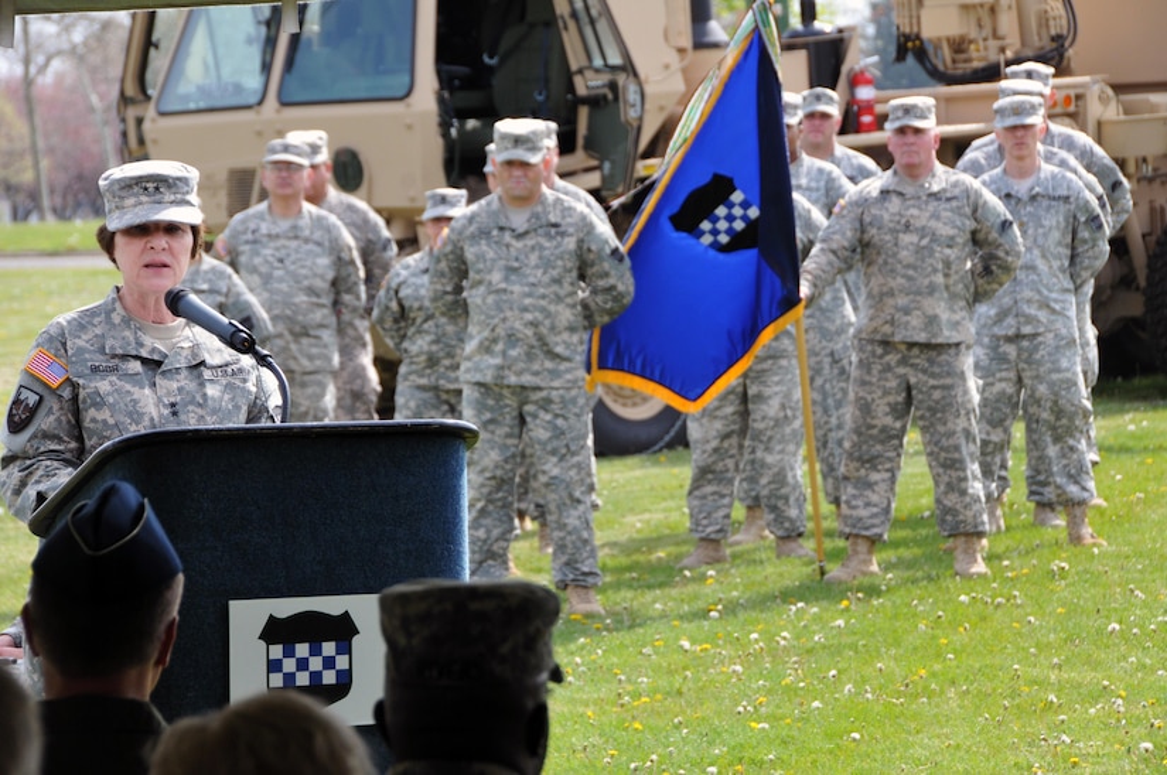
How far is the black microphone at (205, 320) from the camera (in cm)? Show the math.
Opposite edges: (165, 293), (254, 345)
Actual size parallel to the image plane ≈ 21.1 cm
Size in the image = √((254 - 165)² + (345 - 293)²) = 103 px
Focal length ≈ 3920 px
Depth = focal length × actual size / size in the image = 3920 × 21.1 / 103 = 803.0 cm
